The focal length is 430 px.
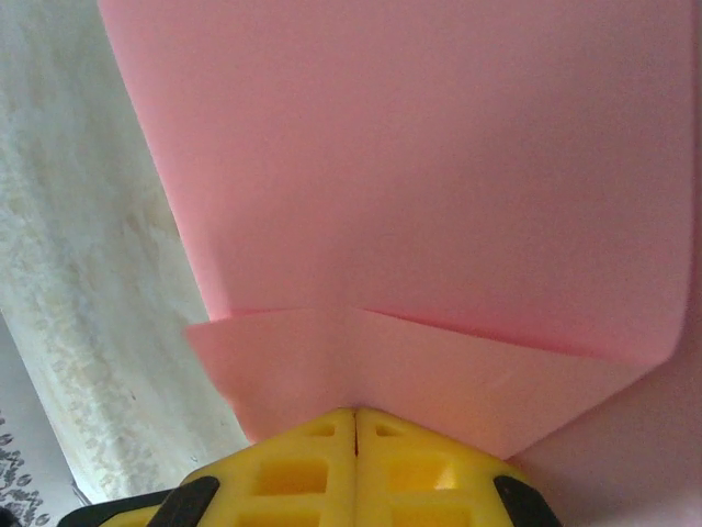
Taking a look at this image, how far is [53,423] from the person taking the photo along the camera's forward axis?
0.485m

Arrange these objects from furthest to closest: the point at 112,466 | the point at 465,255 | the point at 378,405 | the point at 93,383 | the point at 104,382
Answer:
1. the point at 112,466
2. the point at 93,383
3. the point at 104,382
4. the point at 378,405
5. the point at 465,255

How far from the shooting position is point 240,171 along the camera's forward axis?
0.092m

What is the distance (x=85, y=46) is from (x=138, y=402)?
161 millimetres

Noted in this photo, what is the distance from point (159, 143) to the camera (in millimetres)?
110

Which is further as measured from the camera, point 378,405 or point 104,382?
point 104,382

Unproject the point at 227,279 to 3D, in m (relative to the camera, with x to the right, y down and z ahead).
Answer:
(-0.031, 0.003, 0.108)

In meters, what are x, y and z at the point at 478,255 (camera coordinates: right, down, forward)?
(0.018, -0.002, 0.062)

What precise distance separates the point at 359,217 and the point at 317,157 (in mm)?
13

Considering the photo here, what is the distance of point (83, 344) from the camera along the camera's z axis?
25.5 cm

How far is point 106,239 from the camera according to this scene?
0.550 feet

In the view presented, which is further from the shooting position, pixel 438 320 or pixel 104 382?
pixel 104 382

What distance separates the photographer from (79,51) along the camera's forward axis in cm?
13.0

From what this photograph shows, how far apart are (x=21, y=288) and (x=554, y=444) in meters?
0.399

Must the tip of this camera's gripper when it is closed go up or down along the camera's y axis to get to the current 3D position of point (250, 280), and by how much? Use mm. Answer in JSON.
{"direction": "up", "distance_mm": 32}

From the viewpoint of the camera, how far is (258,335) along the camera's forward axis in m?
0.103

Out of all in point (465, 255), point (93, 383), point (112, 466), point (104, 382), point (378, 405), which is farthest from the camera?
point (112, 466)

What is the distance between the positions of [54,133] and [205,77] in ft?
0.393

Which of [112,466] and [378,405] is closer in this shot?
[378,405]

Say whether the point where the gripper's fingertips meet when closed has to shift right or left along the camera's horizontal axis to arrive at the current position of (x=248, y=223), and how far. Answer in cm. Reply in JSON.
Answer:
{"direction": "left", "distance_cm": 2.3}

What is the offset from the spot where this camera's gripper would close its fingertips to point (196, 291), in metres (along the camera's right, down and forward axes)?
(-0.047, -0.028, 0.036)

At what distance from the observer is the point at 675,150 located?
4.4 centimetres

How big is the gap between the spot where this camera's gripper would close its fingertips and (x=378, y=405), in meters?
0.011

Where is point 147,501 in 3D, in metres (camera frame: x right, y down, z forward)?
(-0.055, 0.063, 0.115)

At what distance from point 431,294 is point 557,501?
37 millimetres

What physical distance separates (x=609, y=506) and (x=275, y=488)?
0.050m

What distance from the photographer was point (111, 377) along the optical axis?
0.772ft
